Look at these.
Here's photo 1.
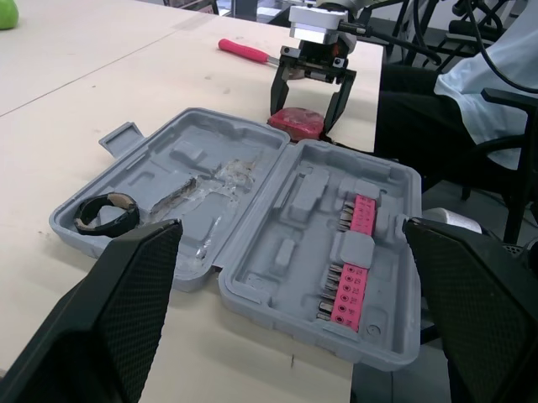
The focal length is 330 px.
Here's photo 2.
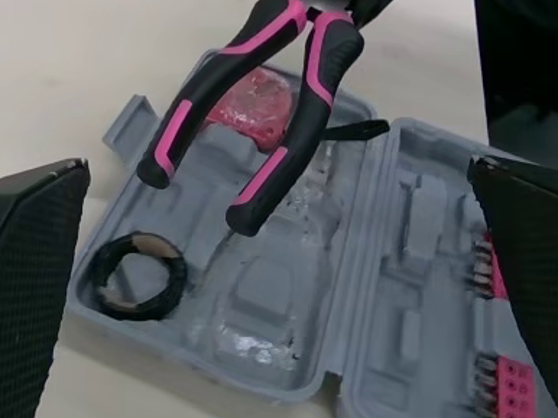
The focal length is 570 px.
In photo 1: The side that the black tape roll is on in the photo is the left.
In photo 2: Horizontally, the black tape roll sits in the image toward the left.
